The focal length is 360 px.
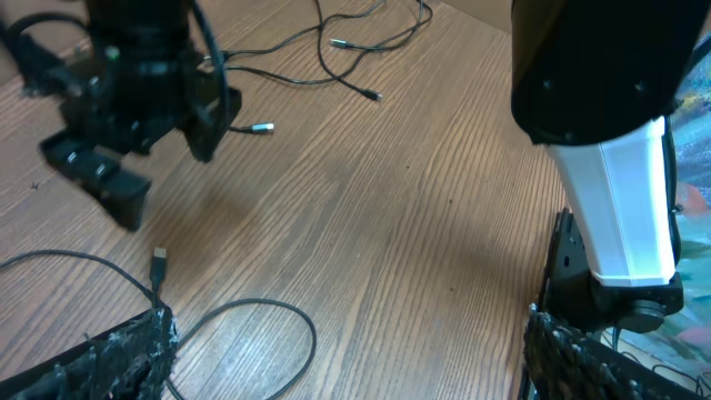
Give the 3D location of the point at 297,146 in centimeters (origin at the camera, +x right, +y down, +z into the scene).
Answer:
(-8.4, -7.7, 50.9)

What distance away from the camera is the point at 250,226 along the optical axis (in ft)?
1.431

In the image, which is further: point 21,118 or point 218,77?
point 21,118

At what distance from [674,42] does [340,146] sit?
410mm

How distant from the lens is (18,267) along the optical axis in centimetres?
36.6

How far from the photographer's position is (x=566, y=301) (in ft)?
1.263

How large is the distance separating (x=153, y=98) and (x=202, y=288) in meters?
0.220

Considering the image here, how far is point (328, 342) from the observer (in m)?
0.386

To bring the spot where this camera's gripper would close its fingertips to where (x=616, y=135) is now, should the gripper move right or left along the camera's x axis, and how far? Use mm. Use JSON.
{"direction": "right", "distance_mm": 129}

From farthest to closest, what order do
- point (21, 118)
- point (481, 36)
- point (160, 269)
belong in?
point (481, 36) → point (21, 118) → point (160, 269)

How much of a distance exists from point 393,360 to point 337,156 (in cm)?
27.5

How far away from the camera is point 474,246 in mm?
481

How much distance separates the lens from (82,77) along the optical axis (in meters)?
0.260

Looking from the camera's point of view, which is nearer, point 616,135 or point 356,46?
point 616,135

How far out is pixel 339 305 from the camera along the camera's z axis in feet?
1.341

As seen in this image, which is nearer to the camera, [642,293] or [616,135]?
[616,135]

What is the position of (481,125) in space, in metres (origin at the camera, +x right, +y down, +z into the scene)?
(0.210, -0.127, 0.605)

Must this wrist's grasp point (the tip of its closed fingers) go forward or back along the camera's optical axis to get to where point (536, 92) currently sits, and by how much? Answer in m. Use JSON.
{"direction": "forward", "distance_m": 0.076}

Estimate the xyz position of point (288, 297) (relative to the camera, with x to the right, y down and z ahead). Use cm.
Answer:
(-7.6, 10.7, 40.2)

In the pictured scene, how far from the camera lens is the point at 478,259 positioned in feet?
1.551

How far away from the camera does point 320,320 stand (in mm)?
396

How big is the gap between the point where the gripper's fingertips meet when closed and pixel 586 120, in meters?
0.156

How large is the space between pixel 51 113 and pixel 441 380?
581 millimetres

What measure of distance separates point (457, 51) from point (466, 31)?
7.8 cm

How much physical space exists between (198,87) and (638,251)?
1.179ft

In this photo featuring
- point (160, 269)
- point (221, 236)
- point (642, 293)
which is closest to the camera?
point (642, 293)

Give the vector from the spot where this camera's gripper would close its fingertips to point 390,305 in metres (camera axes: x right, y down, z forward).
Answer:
(0.040, 0.088, 0.325)
